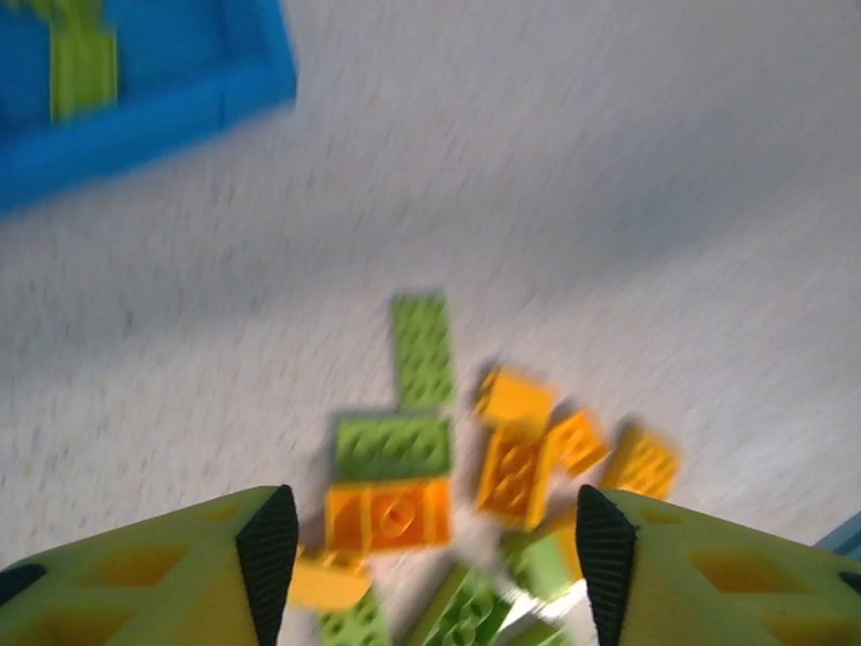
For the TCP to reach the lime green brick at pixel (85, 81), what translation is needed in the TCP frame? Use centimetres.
left 19.5 centimeters, up 6.1 centimeters, forward 24.2 centimeters
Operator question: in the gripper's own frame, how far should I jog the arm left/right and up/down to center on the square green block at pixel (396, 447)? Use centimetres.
left 2.3 centimeters, down 11.9 centimeters
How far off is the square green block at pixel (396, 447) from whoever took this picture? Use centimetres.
approximately 28.8 centimeters
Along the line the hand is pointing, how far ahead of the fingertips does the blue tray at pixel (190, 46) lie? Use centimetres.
approximately 28.7 centimeters
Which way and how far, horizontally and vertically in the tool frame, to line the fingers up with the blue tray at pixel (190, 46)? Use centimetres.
left 15.3 centimeters, up 7.9 centimeters
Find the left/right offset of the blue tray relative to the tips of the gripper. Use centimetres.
left 15.3 centimeters
